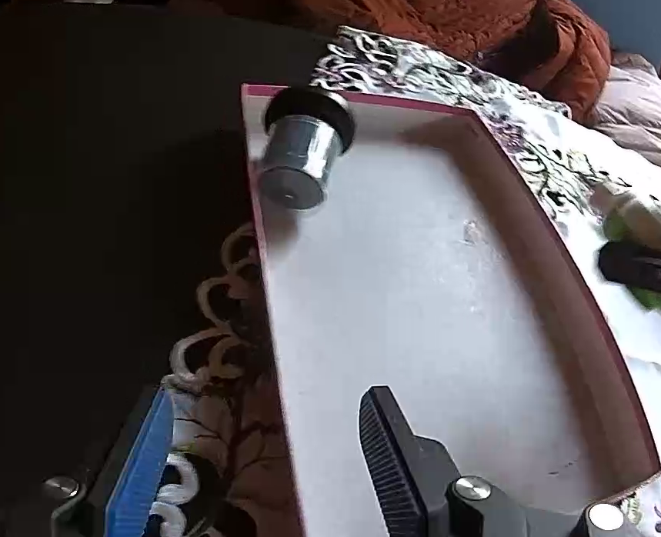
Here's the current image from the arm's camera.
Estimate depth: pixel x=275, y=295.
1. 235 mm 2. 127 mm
1. 235 mm

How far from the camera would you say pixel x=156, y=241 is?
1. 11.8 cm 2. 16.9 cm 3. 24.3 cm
3. 24.3 cm

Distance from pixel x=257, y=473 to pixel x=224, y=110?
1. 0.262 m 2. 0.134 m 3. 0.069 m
1. 0.262 m

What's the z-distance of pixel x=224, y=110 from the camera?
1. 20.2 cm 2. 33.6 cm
2. 33.6 cm

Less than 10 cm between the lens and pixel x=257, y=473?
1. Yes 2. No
2. No

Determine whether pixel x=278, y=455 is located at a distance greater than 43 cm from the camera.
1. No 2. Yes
1. No

